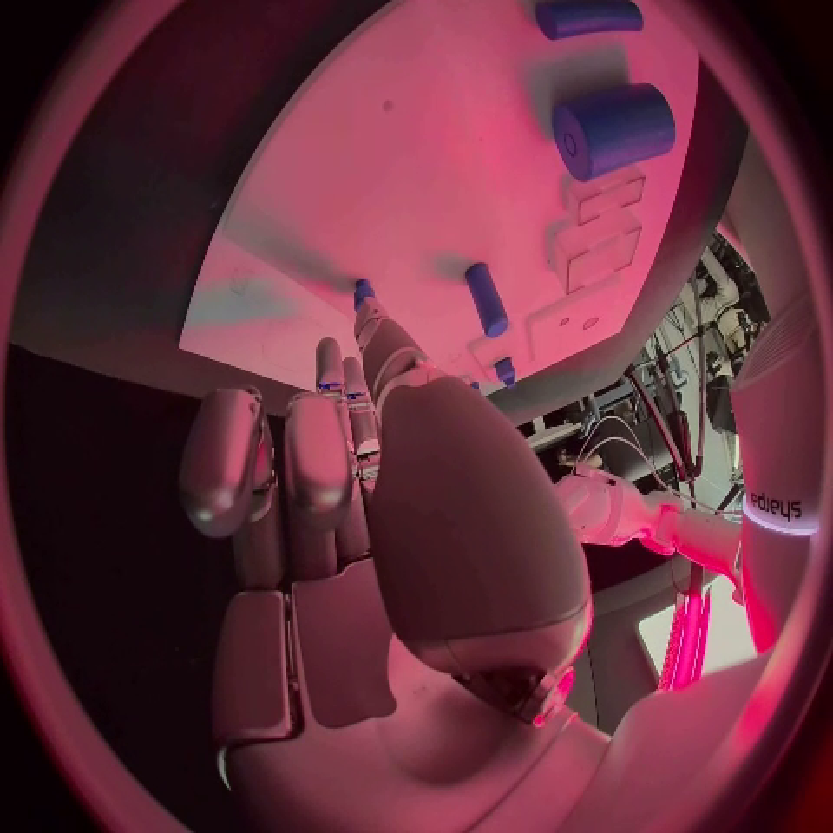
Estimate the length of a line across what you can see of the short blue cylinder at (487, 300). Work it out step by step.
Real span ≈ 4.2 cm
Edge pixels: (475, 264), (499, 334)
Span in pixels = √((499 - 475)² + (334 - 264)²) = 74 px
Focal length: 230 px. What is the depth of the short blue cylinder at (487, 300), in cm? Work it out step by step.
Depth = focal length · real span / span in pixels = 230 · 4.2 / 74 = 13.1 cm
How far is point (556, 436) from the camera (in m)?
1.587
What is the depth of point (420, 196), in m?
0.100
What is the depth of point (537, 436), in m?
1.656
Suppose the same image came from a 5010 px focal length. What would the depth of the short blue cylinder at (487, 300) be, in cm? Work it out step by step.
Depth = focal length · real span / span in pixels = 5010 · 4.2 / 74 = 284.4 cm
